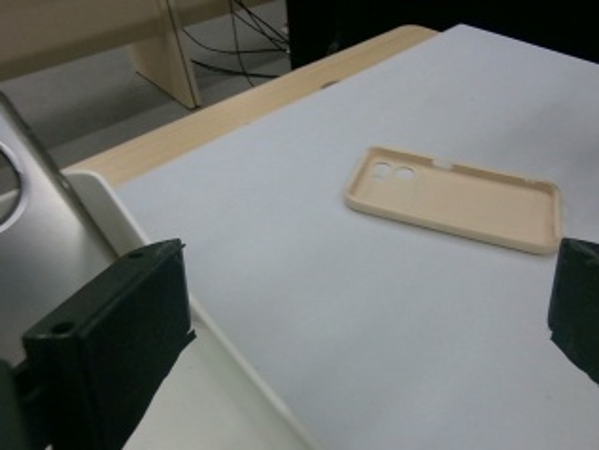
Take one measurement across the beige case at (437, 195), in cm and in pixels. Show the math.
Physical size ≈ 17.1 cm
Edges: (353, 178), (560, 221)
Size in the image = sqrt((560 - 353)^2 + (221 - 178)^2) = 211 px
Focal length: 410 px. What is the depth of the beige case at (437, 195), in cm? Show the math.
Distance = focal length * physical size / size in the image = 410 * 17.1 / 211 = 33.2 cm
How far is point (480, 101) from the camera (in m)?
0.461
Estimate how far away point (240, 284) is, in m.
0.287
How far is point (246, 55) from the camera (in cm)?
205.4
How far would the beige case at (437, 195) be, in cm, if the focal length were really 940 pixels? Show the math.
Distance = focal length * physical size / size in the image = 940 * 17.1 / 211 = 76.2 cm
